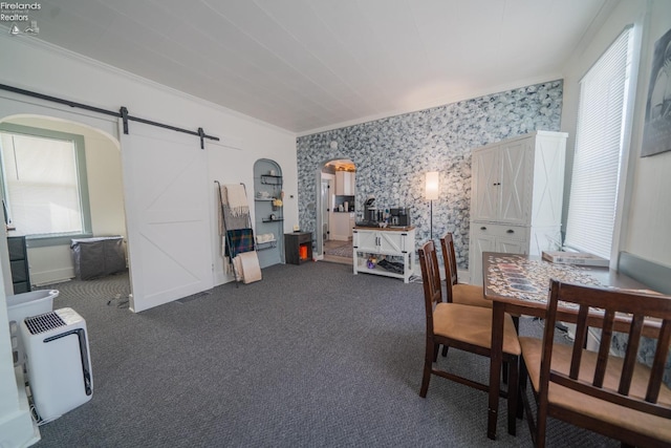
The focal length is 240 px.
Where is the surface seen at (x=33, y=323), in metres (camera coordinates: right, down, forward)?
(-1.97, 0.65, 1.55)

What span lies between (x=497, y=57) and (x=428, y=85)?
32.0 inches

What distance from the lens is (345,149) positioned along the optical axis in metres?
4.76

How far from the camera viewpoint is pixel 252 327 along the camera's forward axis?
2467 mm

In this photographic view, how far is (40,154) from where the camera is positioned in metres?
3.93

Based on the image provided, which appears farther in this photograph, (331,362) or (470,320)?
(331,362)

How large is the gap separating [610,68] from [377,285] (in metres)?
3.25

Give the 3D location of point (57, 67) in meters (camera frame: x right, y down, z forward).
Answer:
(-2.74, -1.54, 2.34)

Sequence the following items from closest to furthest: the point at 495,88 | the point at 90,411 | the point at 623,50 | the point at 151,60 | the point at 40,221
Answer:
the point at 90,411, the point at 623,50, the point at 151,60, the point at 495,88, the point at 40,221

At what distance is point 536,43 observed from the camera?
242 cm

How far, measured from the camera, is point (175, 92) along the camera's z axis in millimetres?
3193

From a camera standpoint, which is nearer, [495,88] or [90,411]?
[90,411]

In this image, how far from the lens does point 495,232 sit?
3016 mm

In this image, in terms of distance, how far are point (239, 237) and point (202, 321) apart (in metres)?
1.54

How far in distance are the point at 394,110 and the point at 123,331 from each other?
187 inches

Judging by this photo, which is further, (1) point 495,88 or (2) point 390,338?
(1) point 495,88

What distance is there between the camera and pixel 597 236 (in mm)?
2121

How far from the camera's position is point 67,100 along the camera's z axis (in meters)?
2.37

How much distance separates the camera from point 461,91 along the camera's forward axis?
3479 mm

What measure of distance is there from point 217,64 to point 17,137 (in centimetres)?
384

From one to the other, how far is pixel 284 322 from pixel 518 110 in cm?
405

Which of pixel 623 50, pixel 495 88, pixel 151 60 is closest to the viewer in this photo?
pixel 623 50

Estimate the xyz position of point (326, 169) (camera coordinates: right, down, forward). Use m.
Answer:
(-0.28, -1.69, 7.37)
